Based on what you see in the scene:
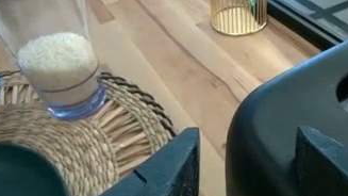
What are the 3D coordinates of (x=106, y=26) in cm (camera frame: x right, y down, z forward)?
(-7.6, -8.3, 40.3)

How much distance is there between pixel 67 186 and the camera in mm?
276

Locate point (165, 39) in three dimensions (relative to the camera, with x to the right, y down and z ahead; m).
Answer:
(-0.008, -0.064, 0.370)

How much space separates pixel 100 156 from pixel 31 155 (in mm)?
51

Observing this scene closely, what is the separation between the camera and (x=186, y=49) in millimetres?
354

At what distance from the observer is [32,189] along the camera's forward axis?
0.271 metres

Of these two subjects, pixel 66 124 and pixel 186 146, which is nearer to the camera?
pixel 186 146

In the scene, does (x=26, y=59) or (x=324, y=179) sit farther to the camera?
(x=26, y=59)

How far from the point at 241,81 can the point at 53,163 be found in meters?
0.174

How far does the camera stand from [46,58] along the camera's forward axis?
279mm

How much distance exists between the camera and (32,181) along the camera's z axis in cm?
27.6

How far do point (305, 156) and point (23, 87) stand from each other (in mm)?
319

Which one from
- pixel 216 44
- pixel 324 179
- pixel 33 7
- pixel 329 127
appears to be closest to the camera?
pixel 324 179

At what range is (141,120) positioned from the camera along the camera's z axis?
0.305m

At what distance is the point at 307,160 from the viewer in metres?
0.089

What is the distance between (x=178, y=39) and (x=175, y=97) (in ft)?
0.267

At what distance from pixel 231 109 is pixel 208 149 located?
4.4cm

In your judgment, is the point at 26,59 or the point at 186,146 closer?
the point at 186,146

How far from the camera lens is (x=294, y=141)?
0.120 metres

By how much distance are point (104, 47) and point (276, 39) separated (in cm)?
18.1

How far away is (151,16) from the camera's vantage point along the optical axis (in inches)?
15.86

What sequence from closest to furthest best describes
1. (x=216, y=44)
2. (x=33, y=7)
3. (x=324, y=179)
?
(x=324, y=179) → (x=33, y=7) → (x=216, y=44)

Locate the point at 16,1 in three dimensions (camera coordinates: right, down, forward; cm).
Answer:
(-10.9, -6.8, 25.3)
